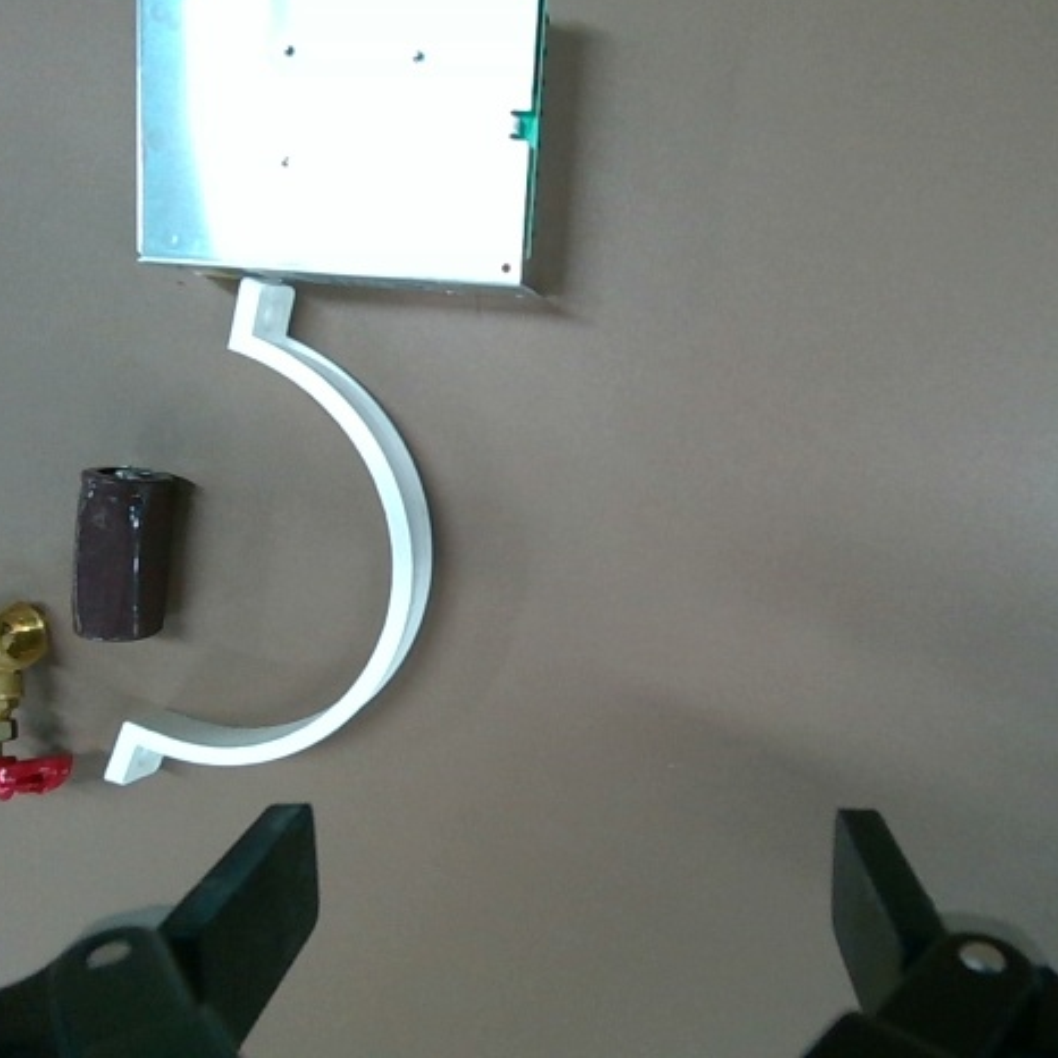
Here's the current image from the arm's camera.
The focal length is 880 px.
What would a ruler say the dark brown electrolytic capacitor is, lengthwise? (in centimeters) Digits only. 6.4
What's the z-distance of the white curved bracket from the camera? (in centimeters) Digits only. 32.7
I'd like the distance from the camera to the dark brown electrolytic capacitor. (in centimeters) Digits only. 31.6
